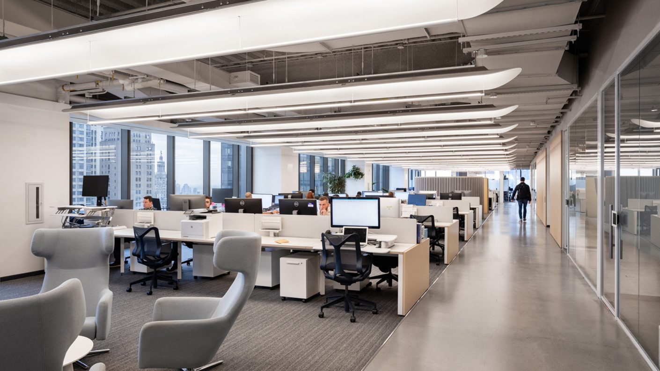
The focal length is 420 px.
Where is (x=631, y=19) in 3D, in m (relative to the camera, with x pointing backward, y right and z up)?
(-3.89, 2.79, 1.54)

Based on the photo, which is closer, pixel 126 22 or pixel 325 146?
pixel 126 22

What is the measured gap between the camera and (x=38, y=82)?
7207mm

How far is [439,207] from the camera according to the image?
28.2ft

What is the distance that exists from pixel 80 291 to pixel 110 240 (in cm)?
223

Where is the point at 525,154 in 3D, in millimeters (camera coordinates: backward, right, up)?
(-18891, 8828, 1413)

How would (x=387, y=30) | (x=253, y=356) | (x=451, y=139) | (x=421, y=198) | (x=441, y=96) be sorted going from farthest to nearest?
(x=451, y=139)
(x=421, y=198)
(x=441, y=96)
(x=253, y=356)
(x=387, y=30)

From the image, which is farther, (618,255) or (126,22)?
(618,255)

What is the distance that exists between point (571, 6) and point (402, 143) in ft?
27.7

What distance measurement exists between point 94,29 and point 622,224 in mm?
4913

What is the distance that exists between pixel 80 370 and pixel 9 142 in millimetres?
5055

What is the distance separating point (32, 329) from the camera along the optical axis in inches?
53.6

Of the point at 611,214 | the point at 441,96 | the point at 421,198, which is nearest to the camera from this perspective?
the point at 611,214

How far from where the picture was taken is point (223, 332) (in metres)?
2.74

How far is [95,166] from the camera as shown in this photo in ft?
31.5

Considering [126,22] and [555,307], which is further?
[555,307]

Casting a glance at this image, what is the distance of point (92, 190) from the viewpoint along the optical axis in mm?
7734

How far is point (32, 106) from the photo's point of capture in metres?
6.96

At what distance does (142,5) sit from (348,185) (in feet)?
60.5

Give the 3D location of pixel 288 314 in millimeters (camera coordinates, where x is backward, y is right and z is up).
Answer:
(-4773, -477, -1466)

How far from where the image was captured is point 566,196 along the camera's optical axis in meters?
8.48

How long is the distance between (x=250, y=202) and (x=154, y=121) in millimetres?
4759

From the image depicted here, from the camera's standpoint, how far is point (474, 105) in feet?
23.1
